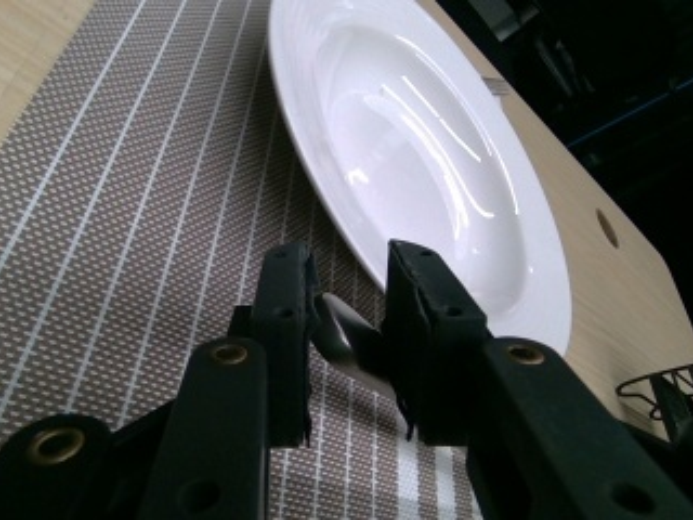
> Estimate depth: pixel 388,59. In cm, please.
25.3
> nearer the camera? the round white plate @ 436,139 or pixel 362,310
pixel 362,310
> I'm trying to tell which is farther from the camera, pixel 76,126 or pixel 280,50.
pixel 280,50
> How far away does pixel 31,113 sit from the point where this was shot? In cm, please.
12.2
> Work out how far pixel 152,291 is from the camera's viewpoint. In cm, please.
12.9
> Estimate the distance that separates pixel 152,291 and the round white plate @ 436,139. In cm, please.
20.3
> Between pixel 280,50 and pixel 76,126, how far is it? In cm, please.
6.9
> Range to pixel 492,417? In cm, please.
7.0
